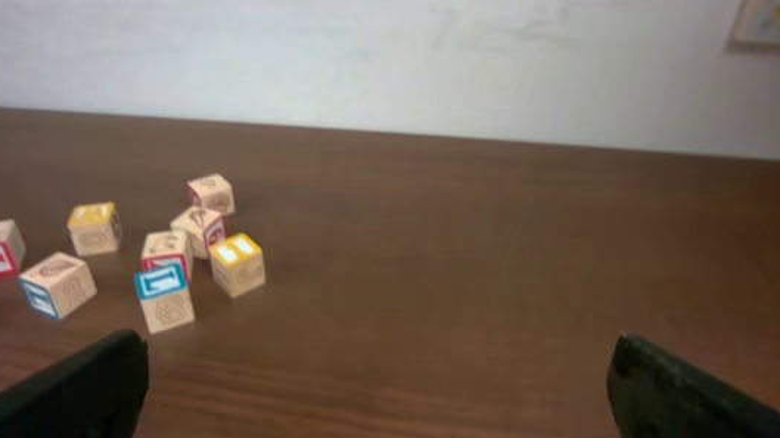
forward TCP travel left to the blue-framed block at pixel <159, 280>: 7.5 inches.
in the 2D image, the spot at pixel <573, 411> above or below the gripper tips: Below.
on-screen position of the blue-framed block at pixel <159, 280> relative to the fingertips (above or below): Above.
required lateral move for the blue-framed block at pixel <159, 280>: Left.
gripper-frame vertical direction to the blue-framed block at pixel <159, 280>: Down.
